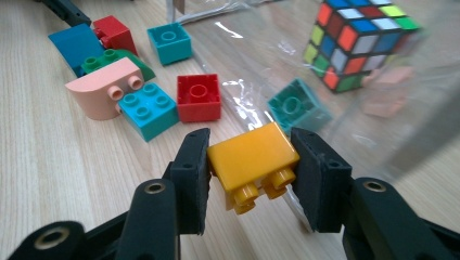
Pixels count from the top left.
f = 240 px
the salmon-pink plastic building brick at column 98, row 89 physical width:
3.4 cm
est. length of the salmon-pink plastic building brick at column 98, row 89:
4.9 cm
